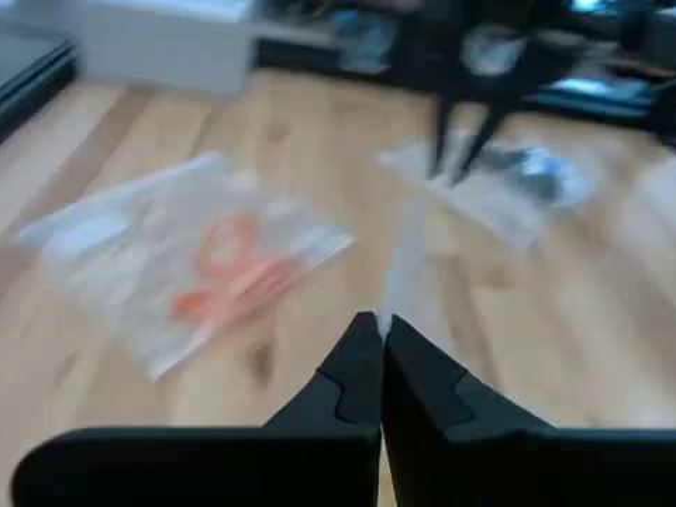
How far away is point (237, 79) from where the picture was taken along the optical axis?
1.538ft

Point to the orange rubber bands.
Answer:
(230, 268)

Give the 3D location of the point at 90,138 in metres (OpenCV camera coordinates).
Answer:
(-0.207, -0.096, 0.381)

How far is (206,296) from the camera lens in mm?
274

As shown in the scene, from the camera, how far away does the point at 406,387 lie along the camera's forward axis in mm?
73

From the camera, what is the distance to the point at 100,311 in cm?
25.3

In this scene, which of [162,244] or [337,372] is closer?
[337,372]

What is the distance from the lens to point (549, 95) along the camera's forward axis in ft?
2.04

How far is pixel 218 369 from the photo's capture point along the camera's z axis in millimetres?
240

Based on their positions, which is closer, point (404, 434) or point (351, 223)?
point (404, 434)

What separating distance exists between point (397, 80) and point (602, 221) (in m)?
0.30

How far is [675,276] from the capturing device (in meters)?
0.37

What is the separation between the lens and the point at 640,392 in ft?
0.90

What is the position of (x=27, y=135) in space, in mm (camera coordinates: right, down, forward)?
(-252, -95, 368)

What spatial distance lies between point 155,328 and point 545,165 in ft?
1.25

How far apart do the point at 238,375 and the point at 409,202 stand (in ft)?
0.71

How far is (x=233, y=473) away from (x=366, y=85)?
0.59 m

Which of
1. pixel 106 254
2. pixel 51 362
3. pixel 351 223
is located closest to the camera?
pixel 51 362
